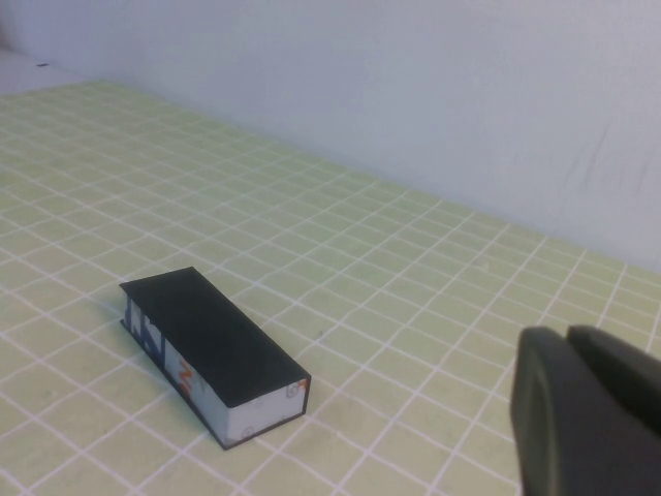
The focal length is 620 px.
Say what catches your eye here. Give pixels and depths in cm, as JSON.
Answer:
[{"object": "pale wall", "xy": [413, 93], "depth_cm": 84.4}, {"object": "case", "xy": [212, 346], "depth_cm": 46.1}]

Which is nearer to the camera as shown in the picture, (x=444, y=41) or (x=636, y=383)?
(x=636, y=383)

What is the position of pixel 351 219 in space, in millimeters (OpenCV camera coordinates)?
(30, -54, 801)

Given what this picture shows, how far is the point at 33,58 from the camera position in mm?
1283

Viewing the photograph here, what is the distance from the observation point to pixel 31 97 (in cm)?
108.3

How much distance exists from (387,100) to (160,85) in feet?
1.525

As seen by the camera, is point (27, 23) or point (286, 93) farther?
point (27, 23)

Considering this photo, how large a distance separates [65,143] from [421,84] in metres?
0.512

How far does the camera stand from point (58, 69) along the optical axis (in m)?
1.257

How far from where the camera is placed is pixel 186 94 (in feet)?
3.603

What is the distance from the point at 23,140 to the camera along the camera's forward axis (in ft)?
2.957

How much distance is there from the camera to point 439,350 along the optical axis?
0.562m

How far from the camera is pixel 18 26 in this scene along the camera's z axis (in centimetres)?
127.5

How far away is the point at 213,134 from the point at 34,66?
0.491 metres

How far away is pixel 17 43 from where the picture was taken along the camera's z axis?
130.1 cm

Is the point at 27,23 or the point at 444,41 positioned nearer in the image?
the point at 444,41

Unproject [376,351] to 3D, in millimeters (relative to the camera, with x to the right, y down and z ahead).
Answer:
(42, 79, 549)

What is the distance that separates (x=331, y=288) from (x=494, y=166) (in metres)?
0.317
